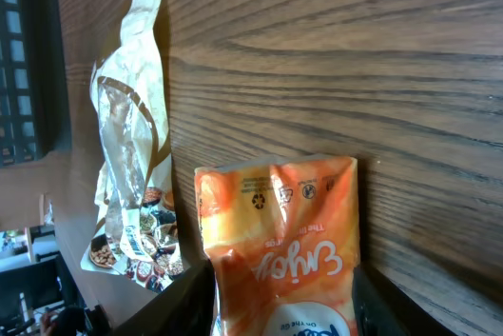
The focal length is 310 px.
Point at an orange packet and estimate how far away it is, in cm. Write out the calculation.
Position in the image: (277, 206)
Opposite edges: (204, 249), (357, 244)
Apparent size = √((357 − 204)² + (249 − 244)²) = 153 px
Actual size ≈ 4.9 cm
Distance from the camera = focal length × actual size ÷ apparent size = 310 × 4.9 ÷ 153 = 9.9 cm
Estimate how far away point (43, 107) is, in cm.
44.2
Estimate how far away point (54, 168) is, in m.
0.646
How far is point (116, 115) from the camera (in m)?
0.219
